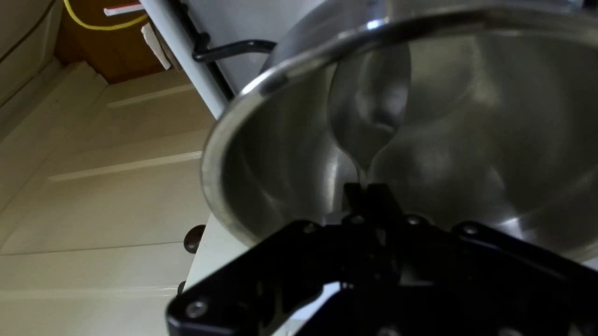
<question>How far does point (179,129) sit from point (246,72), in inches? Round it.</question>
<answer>33</answer>
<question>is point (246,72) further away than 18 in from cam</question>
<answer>no</answer>
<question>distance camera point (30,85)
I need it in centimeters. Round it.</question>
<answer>123</answer>
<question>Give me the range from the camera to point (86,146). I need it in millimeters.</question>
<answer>1129</answer>
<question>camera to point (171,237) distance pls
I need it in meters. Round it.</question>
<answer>0.72</answer>
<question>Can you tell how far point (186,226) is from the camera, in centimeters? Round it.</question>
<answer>73</answer>
